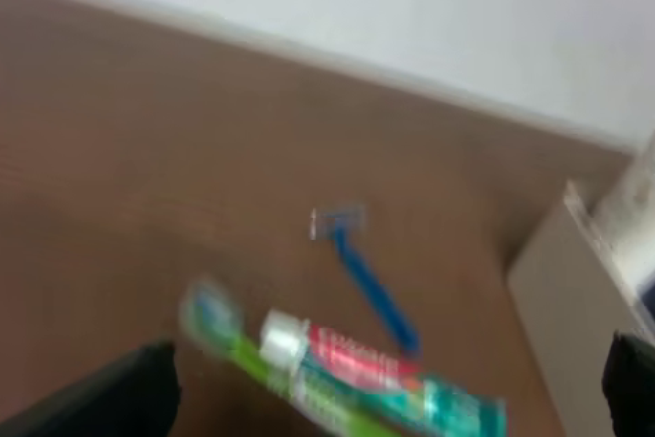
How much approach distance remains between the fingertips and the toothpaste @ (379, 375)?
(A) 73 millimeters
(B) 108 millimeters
(B)
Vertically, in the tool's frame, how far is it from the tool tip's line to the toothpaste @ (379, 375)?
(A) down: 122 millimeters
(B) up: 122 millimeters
(A)
